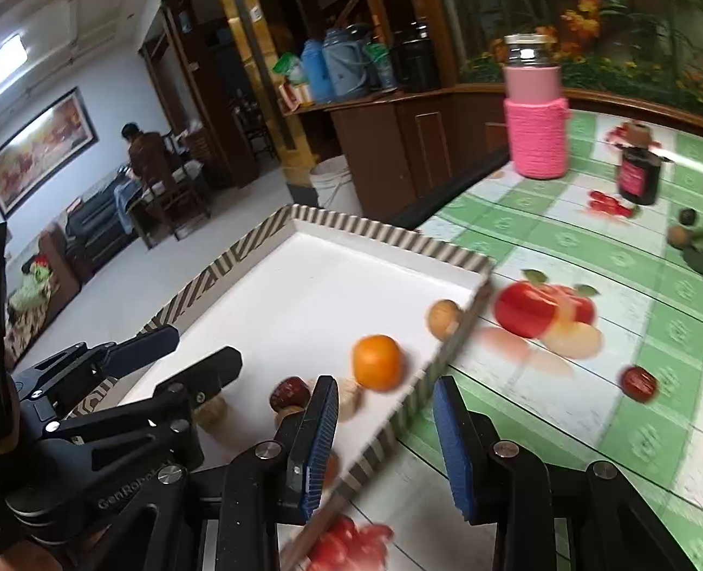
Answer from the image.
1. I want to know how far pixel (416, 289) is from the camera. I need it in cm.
26.3cm
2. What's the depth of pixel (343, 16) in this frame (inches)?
57.2in
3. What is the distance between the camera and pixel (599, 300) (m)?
0.203m
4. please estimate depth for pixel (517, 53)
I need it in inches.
11.2in
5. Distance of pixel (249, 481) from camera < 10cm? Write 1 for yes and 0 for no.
1
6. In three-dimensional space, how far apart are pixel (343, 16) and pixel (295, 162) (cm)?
102.5cm
